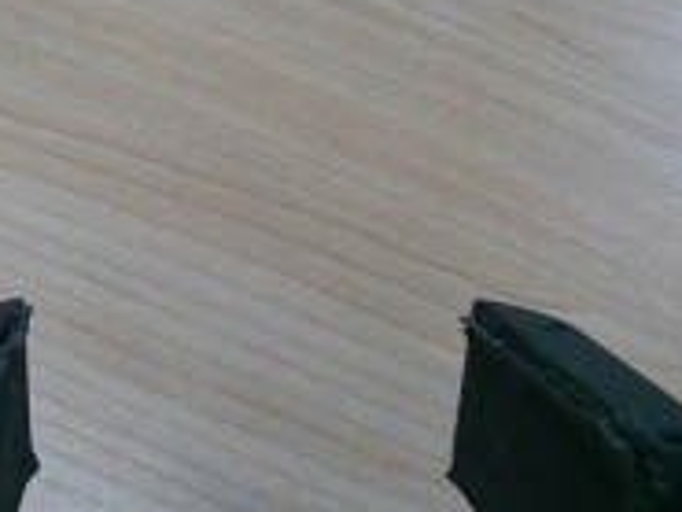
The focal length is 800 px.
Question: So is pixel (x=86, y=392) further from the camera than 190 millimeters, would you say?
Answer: no

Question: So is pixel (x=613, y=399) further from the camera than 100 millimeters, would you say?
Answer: no

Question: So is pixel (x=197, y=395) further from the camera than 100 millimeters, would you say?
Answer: yes

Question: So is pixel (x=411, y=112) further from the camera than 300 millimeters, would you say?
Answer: no

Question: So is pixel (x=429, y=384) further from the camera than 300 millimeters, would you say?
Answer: no

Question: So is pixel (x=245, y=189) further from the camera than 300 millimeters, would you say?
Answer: no

